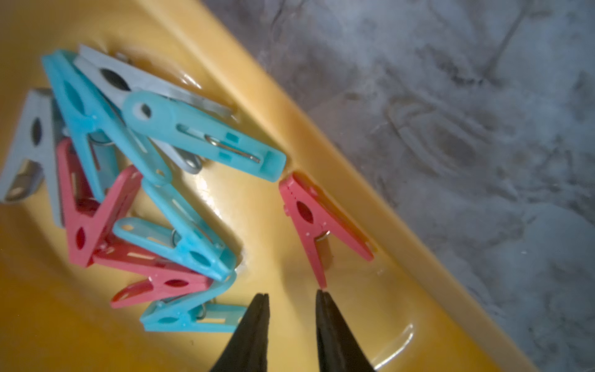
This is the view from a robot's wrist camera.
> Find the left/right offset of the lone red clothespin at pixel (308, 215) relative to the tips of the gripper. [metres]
0.007 meters to the right
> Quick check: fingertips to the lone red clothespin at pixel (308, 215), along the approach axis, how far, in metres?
0.020 meters
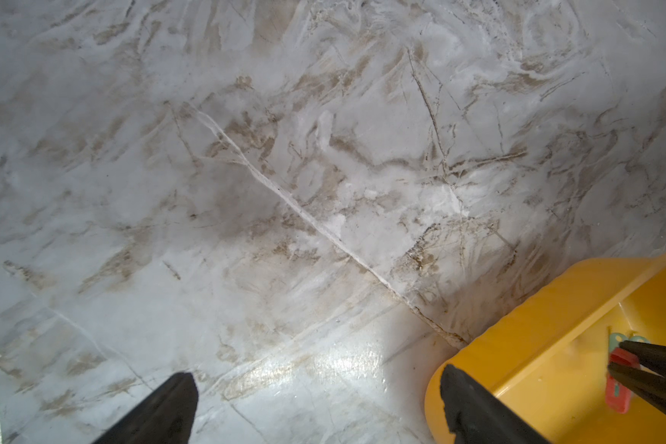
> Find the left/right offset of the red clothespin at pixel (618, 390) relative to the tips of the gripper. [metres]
0.230 meters to the right
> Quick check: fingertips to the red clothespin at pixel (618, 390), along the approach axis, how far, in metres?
0.064 meters
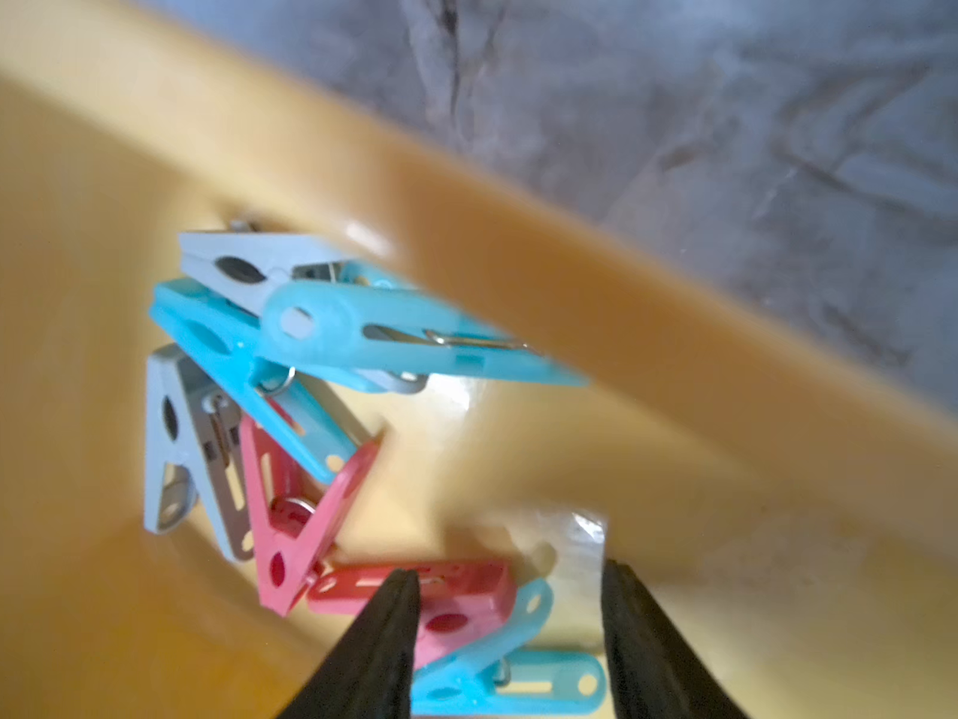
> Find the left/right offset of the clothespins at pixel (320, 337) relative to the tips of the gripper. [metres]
0.034 meters to the left
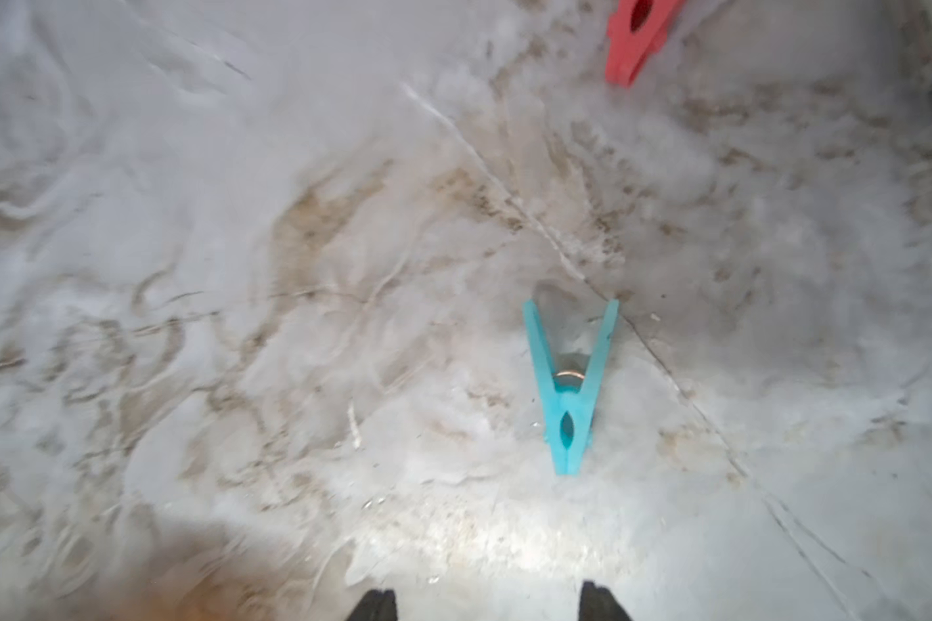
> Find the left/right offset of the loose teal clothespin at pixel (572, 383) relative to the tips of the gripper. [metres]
0.027 meters to the right
